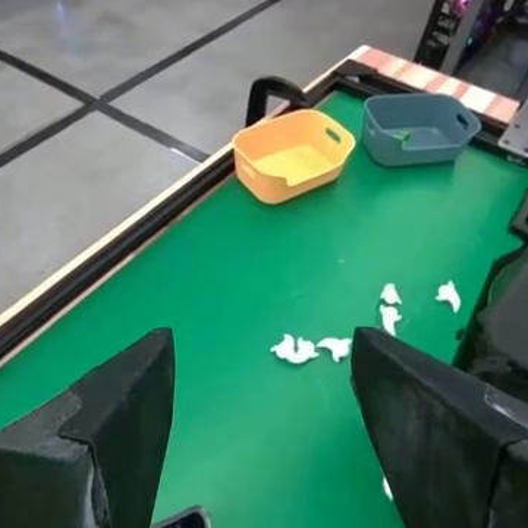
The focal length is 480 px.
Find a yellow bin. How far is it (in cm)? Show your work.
Position in the image: (292, 147)
Edges: (237, 176), (346, 130)
Apparent size = √((346 - 237)² + (176 - 130)²) = 118 px
True size ≈ 17.4 cm
Distance = focal length × true size / apparent size = 480 × 17.4 / 118 = 70.8 cm
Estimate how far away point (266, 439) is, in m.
0.447
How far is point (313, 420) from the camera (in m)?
0.461
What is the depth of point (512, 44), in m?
2.819
